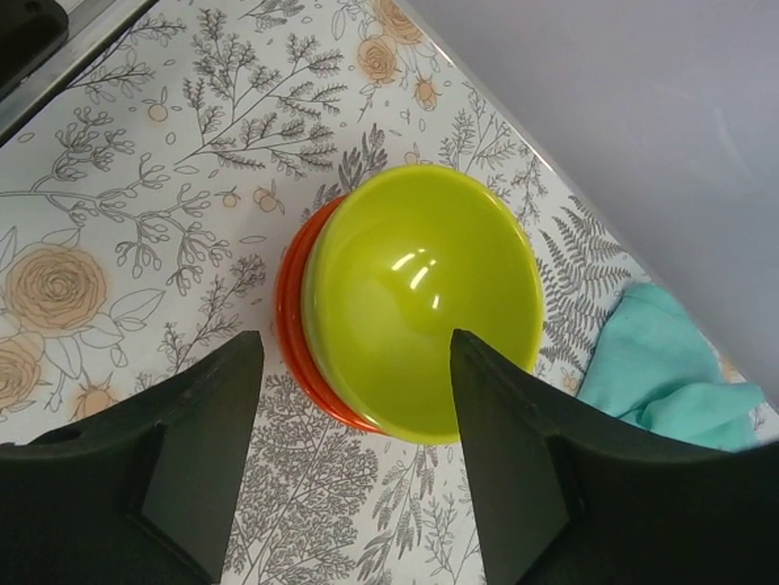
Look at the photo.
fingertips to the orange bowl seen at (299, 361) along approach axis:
1.0 in
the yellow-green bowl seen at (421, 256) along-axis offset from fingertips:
3.5 in
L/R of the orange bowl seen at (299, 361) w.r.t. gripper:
left
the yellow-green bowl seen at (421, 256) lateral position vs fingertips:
1.2 in right
